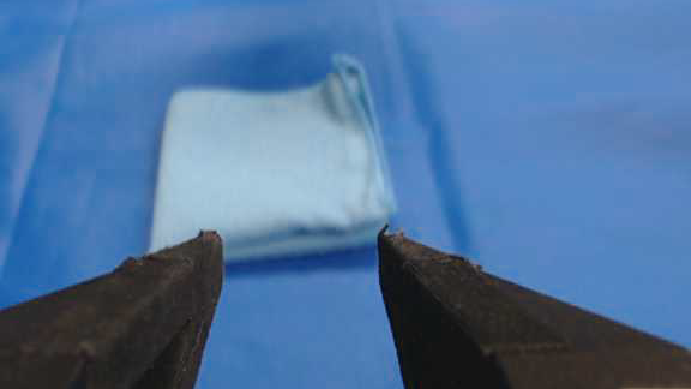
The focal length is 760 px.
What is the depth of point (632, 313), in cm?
40.0
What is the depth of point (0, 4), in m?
0.695
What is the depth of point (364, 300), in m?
0.427
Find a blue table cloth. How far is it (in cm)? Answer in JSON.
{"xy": [527, 61], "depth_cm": 55.8}
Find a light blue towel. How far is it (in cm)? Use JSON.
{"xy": [281, 172], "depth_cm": 49.9}
